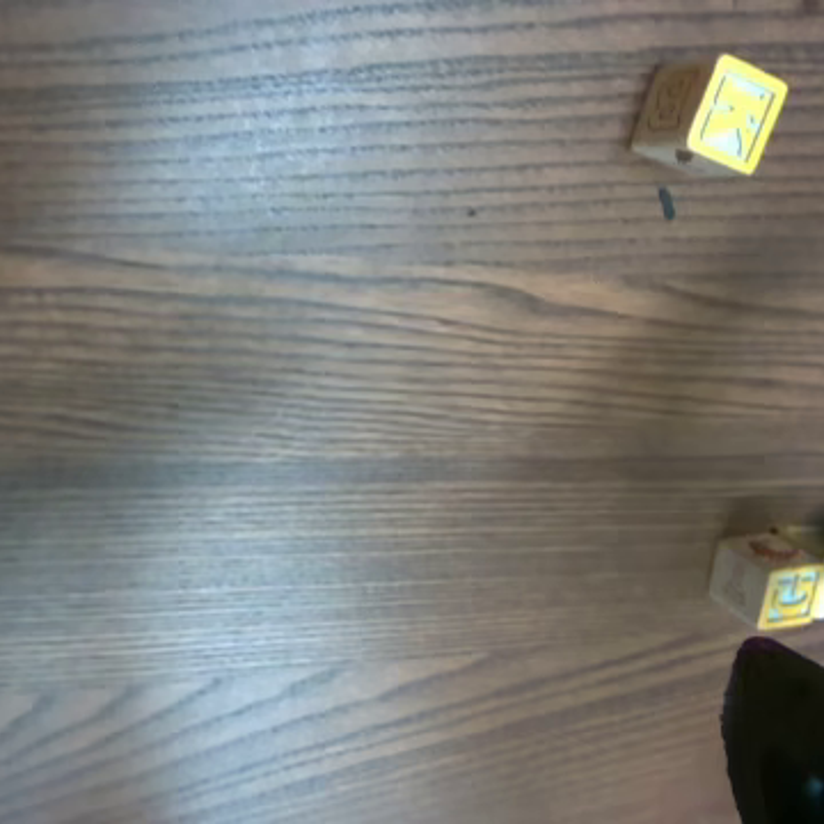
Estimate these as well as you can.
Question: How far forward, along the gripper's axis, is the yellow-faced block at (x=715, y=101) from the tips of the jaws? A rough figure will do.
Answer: 18 cm

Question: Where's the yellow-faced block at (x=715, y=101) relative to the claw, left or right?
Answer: right

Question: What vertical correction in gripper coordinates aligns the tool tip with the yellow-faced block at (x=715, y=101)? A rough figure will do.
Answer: 6 cm up

